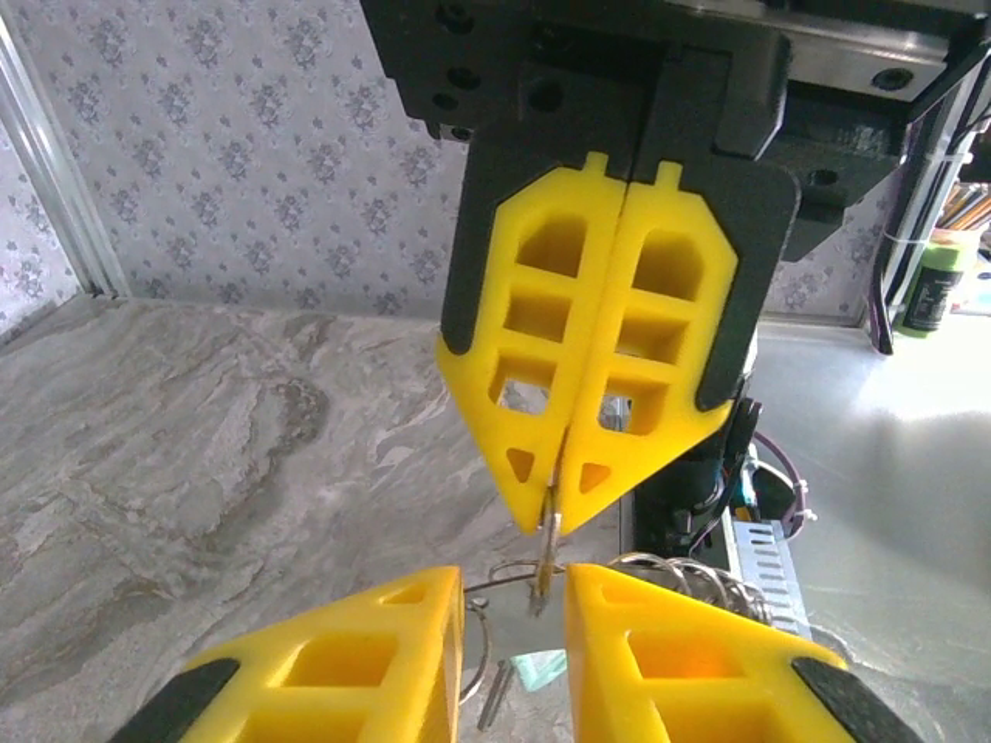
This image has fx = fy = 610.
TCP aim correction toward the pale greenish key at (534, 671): 2 cm to the right; 28 cm down
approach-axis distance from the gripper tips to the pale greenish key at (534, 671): 20 cm
